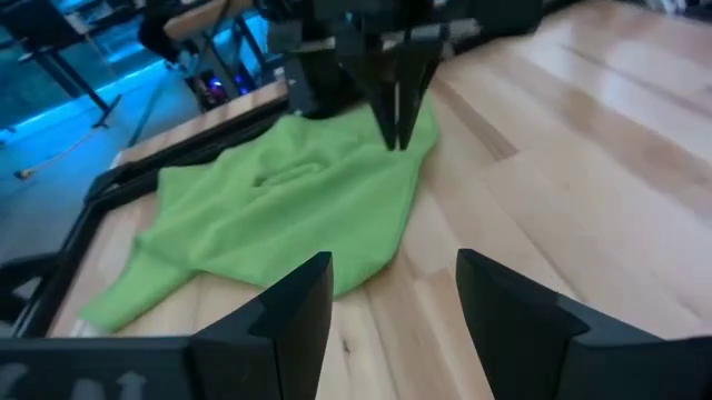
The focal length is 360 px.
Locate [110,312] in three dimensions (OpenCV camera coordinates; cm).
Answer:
(-23.1, 10.1, 33.1)

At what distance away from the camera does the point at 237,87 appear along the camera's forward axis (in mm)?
1915

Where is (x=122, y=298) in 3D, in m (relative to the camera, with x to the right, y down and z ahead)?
(-0.225, 0.090, 0.340)

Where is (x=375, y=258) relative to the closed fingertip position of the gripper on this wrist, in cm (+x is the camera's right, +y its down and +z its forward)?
(0.3, 2.3, 16.9)

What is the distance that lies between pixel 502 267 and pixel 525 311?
23 millimetres

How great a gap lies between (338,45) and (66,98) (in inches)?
165.19

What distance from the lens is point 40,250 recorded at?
6.849 feet

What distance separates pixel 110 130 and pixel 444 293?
377.0 centimetres

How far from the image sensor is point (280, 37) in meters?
0.27

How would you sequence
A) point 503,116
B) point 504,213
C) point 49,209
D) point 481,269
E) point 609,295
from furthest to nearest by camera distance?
1. point 49,209
2. point 503,116
3. point 504,213
4. point 609,295
5. point 481,269

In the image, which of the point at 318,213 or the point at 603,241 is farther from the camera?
the point at 318,213

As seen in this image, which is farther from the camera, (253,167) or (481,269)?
(253,167)

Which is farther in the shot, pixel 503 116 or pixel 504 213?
pixel 503 116

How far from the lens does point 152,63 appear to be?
338.4 cm

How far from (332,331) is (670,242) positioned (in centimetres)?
22.2

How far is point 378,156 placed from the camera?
34.5 cm

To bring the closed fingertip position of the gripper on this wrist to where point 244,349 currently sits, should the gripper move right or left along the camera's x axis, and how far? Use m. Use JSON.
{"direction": "left", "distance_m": 0.025}

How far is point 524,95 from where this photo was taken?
0.37m

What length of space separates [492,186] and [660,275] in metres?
0.12

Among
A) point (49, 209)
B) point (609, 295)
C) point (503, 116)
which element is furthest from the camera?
point (49, 209)

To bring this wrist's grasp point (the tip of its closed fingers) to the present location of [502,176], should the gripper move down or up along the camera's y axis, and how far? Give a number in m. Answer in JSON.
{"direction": "up", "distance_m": 0.042}

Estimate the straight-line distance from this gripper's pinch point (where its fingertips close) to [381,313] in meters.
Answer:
0.15

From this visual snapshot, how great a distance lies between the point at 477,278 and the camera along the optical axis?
88 mm

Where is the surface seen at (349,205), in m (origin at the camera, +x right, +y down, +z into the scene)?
(-0.008, 0.001, 0.324)

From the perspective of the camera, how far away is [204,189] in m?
0.41

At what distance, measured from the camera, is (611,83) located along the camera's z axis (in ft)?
1.10

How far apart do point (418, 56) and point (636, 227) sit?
0.18 meters
